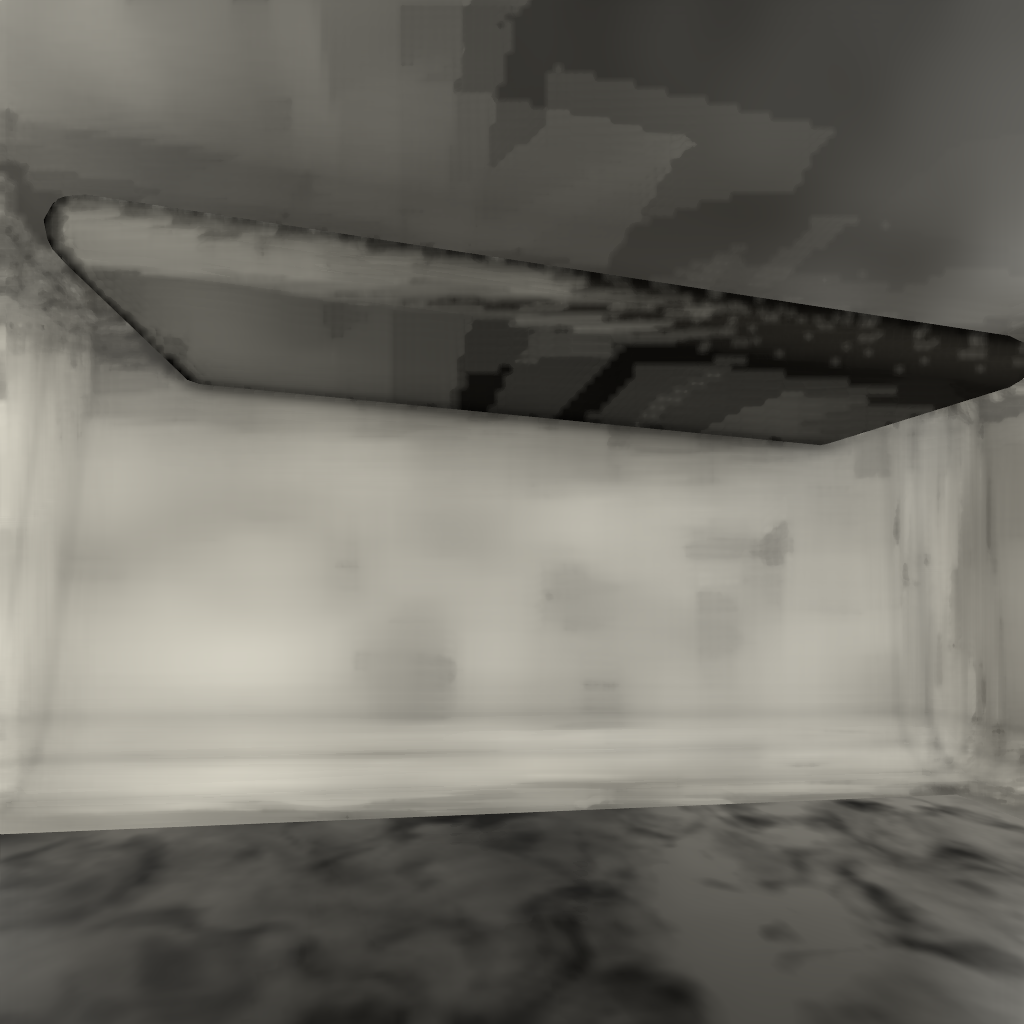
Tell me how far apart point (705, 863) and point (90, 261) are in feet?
0.821

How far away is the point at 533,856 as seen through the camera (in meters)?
0.182

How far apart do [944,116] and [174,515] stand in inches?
10.99

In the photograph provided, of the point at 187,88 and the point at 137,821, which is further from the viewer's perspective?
the point at 137,821

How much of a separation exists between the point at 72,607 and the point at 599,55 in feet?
0.833

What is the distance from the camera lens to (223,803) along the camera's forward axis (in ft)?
0.676

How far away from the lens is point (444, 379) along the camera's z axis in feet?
0.728

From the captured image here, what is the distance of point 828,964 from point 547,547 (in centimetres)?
16.7

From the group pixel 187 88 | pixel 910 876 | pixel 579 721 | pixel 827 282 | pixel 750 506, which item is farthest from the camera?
pixel 750 506

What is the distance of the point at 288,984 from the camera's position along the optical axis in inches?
4.75

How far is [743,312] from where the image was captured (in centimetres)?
17.9

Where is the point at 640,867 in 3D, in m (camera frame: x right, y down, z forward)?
(0.040, 0.111, 0.177)

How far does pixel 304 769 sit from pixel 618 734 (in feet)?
0.439

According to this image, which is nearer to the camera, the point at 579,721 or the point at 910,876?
the point at 910,876

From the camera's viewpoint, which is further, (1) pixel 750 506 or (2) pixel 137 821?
(1) pixel 750 506

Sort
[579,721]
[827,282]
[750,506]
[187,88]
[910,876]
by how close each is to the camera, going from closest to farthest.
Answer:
[187,88], [910,876], [827,282], [579,721], [750,506]

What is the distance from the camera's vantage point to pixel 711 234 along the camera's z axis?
189mm

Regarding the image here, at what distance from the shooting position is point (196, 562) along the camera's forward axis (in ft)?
0.756

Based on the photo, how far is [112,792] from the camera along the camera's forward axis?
0.205 meters

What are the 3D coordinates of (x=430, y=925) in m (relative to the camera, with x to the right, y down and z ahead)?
(-0.021, 0.105, 0.143)

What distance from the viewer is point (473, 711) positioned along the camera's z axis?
0.246 meters

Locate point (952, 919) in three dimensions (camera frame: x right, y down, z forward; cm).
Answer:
(12.1, 11.2, 15.5)

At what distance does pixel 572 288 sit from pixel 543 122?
1.65 inches
